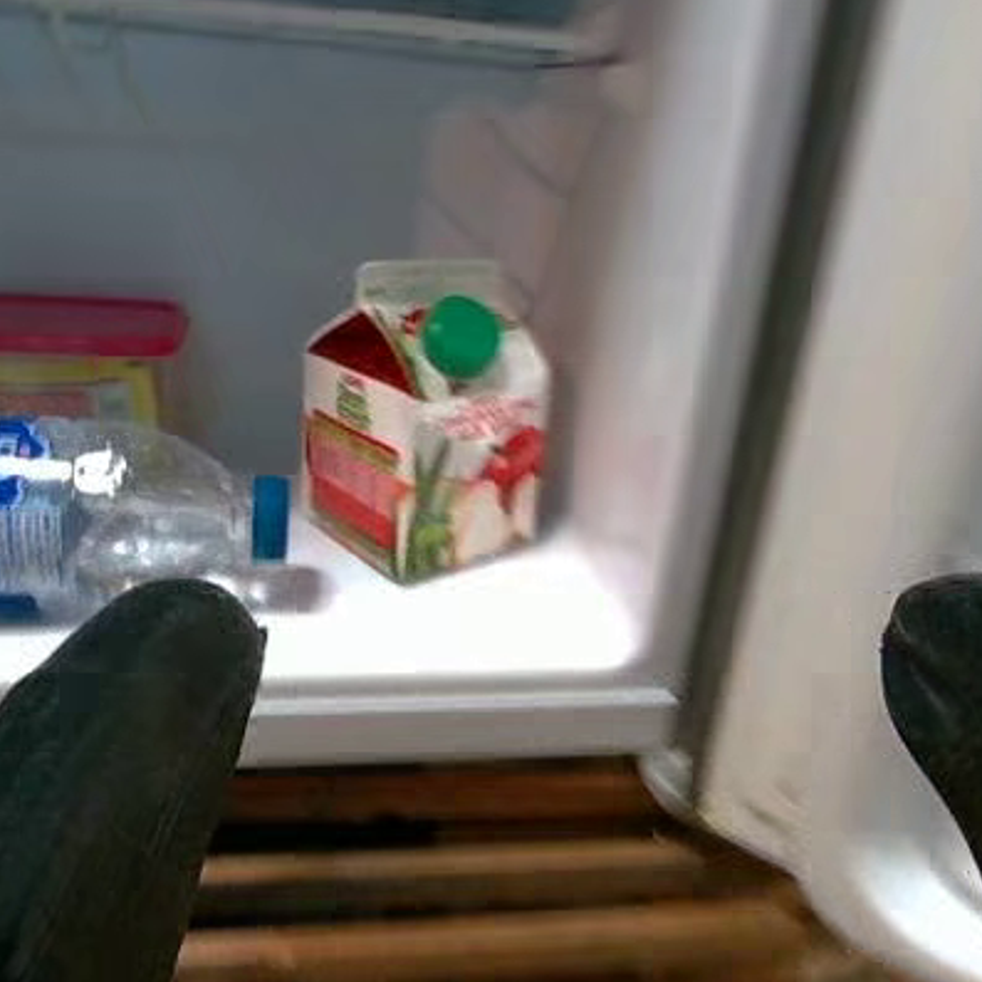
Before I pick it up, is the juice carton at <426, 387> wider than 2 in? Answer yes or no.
yes
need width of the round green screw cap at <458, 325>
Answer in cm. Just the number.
3
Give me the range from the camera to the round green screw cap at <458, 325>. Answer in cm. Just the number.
35
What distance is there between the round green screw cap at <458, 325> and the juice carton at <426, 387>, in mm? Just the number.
26
